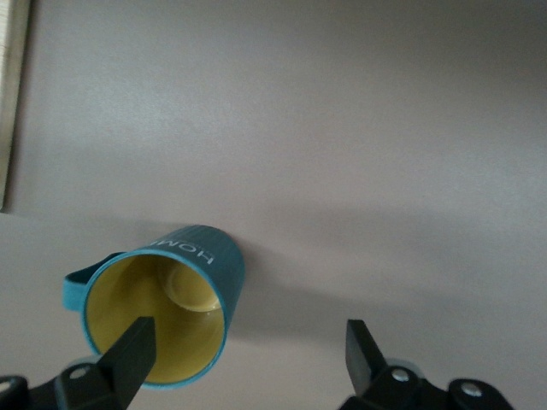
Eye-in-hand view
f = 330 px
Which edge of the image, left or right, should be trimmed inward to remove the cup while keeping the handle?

Right.

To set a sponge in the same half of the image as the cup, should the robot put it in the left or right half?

Left.

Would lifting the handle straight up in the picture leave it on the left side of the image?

Yes.

